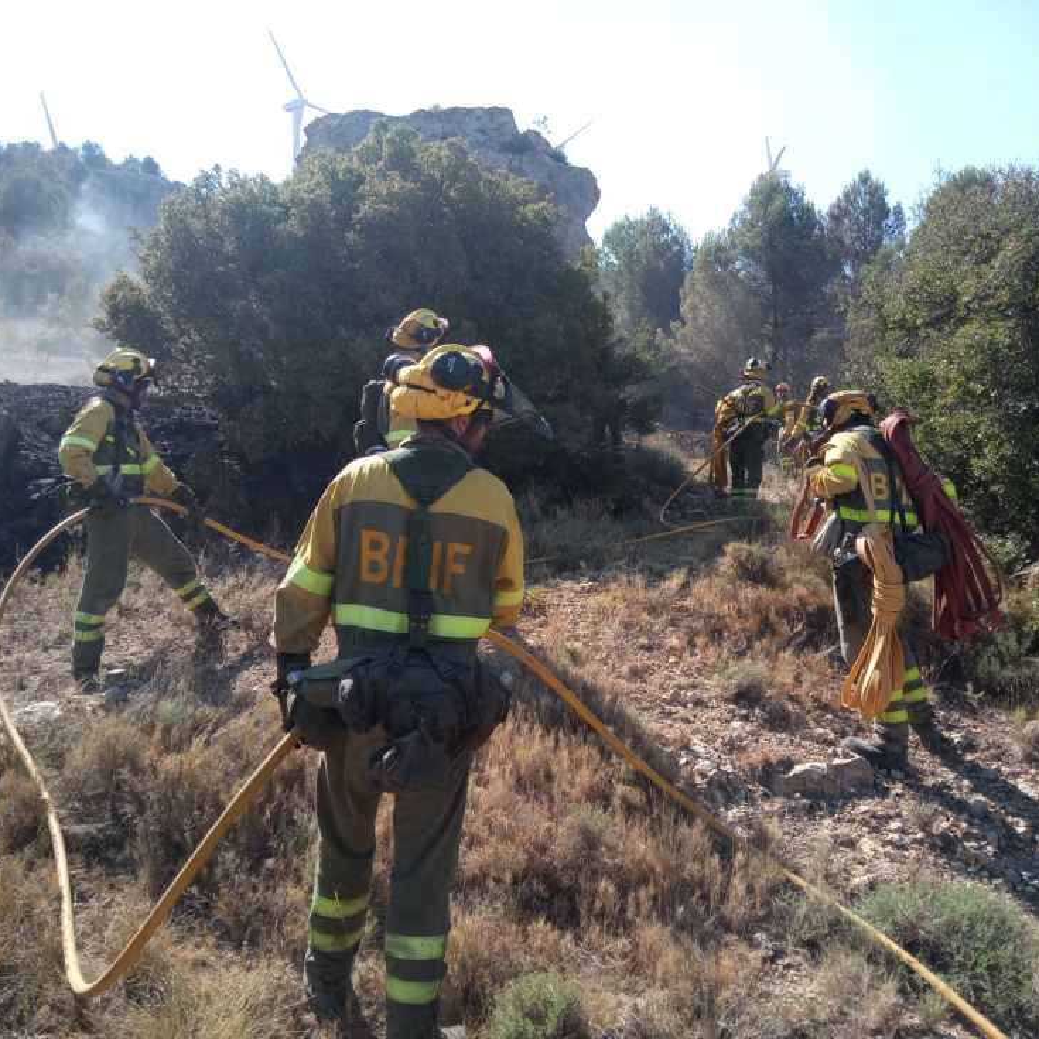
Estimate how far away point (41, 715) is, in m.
5.04
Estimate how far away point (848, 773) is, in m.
4.87
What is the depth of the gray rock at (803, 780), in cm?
477.3
